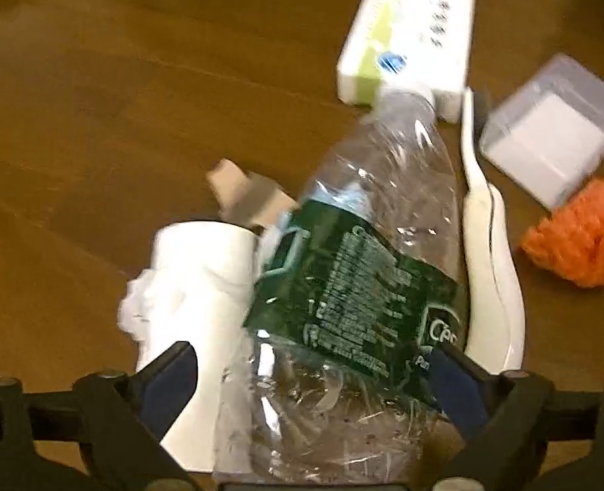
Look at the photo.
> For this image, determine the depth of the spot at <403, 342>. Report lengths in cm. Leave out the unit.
18.1
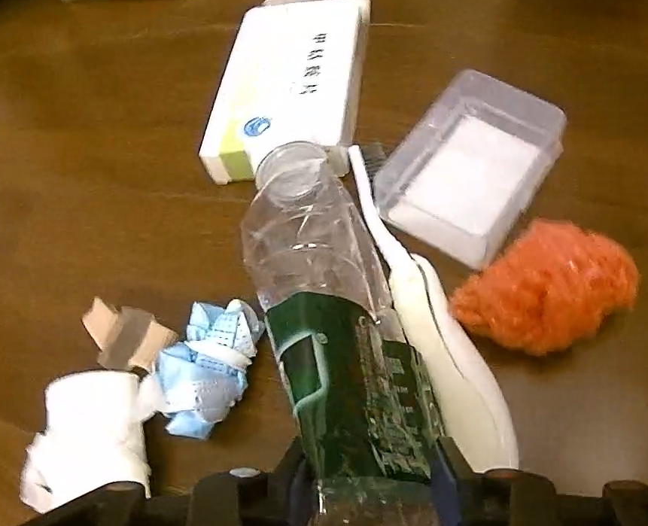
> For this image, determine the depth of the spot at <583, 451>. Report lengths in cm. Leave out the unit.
18.8
